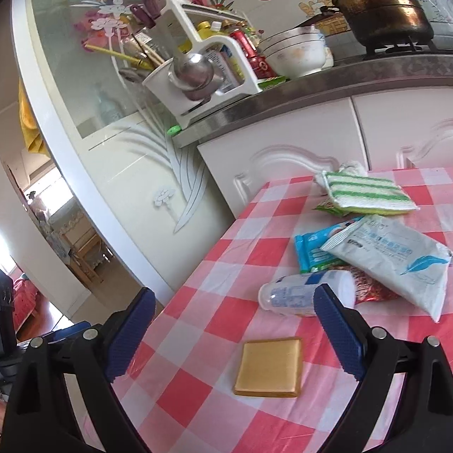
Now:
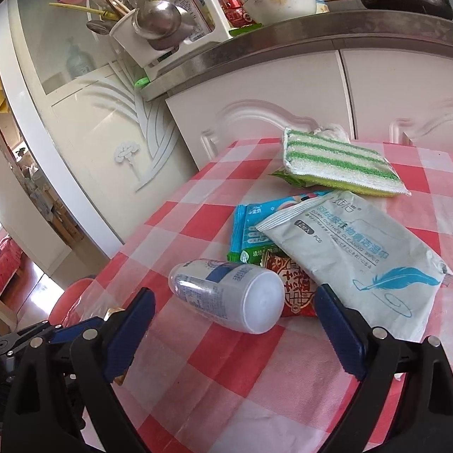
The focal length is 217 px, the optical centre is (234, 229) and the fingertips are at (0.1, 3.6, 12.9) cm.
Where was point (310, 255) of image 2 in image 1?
[365, 259]
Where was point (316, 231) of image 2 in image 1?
[363, 245]
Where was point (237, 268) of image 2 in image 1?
[326, 272]
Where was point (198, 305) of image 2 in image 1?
[300, 305]
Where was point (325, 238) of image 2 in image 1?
[370, 248]
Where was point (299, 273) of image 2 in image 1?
[359, 274]
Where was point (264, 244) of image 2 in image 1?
[328, 260]
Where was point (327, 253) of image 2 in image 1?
[375, 257]
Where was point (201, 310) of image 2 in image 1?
[302, 308]
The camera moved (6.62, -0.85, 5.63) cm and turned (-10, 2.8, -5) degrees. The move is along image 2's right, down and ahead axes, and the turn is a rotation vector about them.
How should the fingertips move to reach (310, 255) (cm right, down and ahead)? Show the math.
In image 1: (365, 259)
Lens distortion: too large to triangulate
Depth by eye ≈ 13.3 cm
Right of the camera ≈ 4.9 cm
Down from the camera ≈ 1.7 cm
From the fingertips = (right, down, depth) − fingertips = (4.9, 1.7, 13.3) − (0.1, 3.6, 12.9) = (4.8, -1.9, 0.4) cm
If I closed now, would that point be between the fingertips? no
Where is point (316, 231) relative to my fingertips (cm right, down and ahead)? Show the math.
In image 1: (363, 245)
Lens distortion: too large to triangulate
Depth by eye ≈ 14.7 cm
Right of the camera ≈ 5.8 cm
Down from the camera ≈ 0.2 cm
From the fingertips = (right, down, depth) − fingertips = (5.8, 0.2, 14.7) − (0.1, 3.6, 12.9) = (5.7, -3.4, 1.8) cm
If I closed now, would that point be between the fingertips? no
